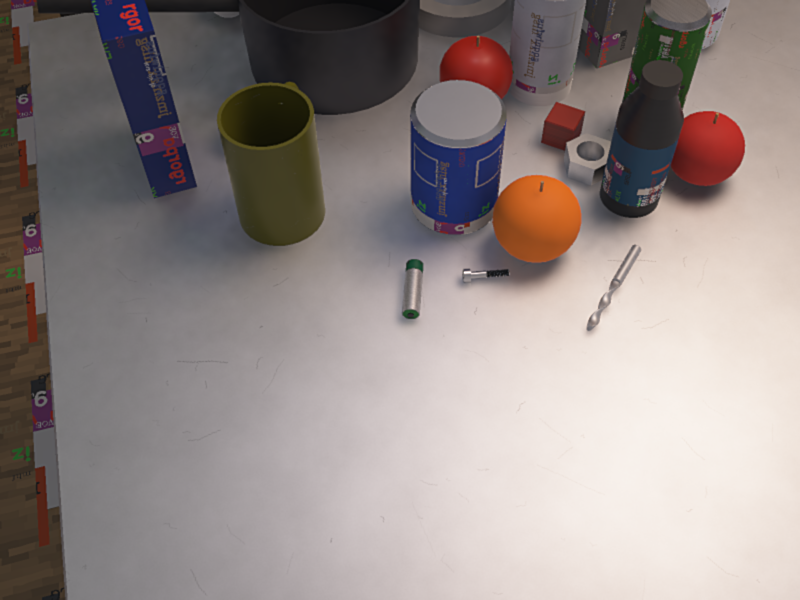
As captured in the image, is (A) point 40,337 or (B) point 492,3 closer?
(B) point 492,3

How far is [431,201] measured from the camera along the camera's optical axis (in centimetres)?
75.5

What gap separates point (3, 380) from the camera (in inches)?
60.43

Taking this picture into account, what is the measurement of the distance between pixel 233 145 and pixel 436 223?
180 mm

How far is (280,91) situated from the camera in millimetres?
735

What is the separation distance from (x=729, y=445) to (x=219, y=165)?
0.486 meters

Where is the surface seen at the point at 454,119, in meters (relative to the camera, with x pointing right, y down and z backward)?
(0.041, -0.137, -0.709)

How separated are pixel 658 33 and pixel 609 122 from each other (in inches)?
4.97

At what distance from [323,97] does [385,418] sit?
327 millimetres

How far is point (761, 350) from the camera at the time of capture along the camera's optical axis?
2.341 feet

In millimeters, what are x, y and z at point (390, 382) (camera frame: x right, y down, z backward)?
(-7, 62, -701)

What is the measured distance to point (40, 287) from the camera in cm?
164.7

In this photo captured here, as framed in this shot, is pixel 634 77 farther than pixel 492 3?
No

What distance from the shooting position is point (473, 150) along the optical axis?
0.702m

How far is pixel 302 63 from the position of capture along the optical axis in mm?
825

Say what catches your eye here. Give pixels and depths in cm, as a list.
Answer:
- battery (412, 289): 73.4 cm
- box (145, 93): 72.5 cm

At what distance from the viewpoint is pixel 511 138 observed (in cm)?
85.1
